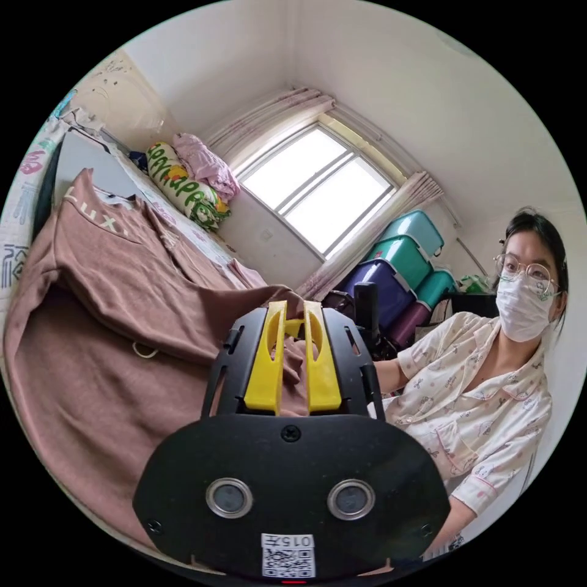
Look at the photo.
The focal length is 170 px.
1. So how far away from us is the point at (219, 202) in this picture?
Close to 1.52 m.
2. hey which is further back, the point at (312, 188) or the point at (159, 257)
Probably the point at (312, 188).
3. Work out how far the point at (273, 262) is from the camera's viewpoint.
The point at (273, 262) sits about 1.90 m away.
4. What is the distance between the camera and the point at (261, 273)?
Approximately 1.91 m.
